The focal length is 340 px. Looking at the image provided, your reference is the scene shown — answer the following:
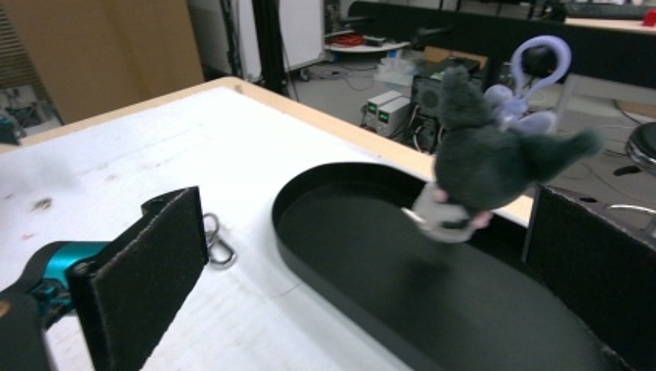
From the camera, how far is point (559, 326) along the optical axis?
0.808ft

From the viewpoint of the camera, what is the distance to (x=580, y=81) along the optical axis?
4.834ft

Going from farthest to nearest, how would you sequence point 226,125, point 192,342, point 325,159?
point 226,125 → point 325,159 → point 192,342

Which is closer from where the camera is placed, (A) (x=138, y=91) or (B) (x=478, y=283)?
(B) (x=478, y=283)

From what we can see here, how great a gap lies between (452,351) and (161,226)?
9.13 inches

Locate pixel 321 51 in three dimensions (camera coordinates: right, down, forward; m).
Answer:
(-0.053, -1.011, 2.550)

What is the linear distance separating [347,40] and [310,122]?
2.539 metres

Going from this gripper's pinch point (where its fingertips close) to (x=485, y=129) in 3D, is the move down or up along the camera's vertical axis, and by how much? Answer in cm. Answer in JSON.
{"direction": "up", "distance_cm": 4.1}

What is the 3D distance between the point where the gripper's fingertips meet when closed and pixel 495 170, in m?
0.130

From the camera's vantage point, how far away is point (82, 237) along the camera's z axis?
1.104ft

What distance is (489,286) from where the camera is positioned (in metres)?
0.277

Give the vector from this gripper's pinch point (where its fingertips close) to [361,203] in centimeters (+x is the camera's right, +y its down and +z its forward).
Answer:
(2.7, 1.4, 25.3)

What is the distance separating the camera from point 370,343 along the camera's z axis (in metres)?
0.243

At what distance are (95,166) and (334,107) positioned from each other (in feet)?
6.080

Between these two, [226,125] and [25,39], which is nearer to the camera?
[226,125]

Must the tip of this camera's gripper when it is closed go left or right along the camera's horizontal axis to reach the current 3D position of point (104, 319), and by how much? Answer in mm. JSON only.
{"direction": "left", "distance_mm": 45}

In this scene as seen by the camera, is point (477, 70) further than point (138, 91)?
No

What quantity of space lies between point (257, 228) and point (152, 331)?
0.915 feet

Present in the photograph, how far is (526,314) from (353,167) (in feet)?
0.686

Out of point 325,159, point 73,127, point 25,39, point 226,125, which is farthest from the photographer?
point 25,39

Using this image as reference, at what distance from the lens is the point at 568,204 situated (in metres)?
0.076

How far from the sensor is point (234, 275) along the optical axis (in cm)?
29.4

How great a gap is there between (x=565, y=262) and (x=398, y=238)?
0.249m

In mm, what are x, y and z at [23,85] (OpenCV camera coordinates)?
(-1810, -590, 1989)

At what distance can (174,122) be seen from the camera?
21.26 inches

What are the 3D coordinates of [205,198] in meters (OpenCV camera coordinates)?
(-0.140, 0.016, 0.383)

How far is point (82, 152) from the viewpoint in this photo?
472 millimetres
